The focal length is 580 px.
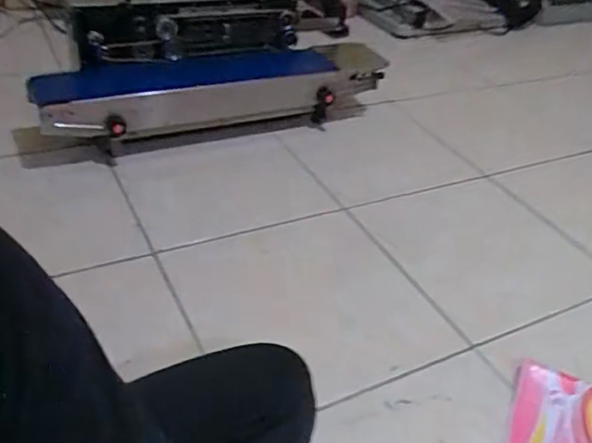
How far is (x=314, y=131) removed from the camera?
148.3 centimetres

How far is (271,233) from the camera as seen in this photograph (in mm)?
1119

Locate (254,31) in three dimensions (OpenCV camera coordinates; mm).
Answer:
(-100, -463, 1422)

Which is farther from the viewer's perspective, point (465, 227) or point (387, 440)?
point (465, 227)

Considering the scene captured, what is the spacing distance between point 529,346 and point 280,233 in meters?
0.483

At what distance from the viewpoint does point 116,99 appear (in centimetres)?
119.6

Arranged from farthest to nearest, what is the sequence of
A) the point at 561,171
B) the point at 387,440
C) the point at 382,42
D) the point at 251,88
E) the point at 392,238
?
the point at 382,42 → the point at 561,171 → the point at 251,88 → the point at 392,238 → the point at 387,440

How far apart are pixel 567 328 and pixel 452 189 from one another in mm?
430

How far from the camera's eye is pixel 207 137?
133.0 cm

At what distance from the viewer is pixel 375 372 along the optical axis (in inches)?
33.92

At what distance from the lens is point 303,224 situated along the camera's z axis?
1136 mm

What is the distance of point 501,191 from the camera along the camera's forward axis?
4.454ft

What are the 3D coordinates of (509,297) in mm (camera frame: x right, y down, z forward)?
(385, 137, 1035)

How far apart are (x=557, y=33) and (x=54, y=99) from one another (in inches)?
84.16

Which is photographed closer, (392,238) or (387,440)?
(387,440)

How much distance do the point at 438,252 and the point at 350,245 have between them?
17.7 cm

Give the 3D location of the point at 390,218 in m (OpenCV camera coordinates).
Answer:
(0.197, -0.006, 1.200)

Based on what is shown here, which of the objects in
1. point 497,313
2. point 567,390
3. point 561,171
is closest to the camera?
point 567,390

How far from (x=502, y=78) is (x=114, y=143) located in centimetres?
157.7

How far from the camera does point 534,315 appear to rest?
100.9 centimetres

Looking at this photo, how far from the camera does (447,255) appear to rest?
1.099 meters

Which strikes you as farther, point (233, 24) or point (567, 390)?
point (233, 24)

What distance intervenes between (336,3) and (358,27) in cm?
12.3
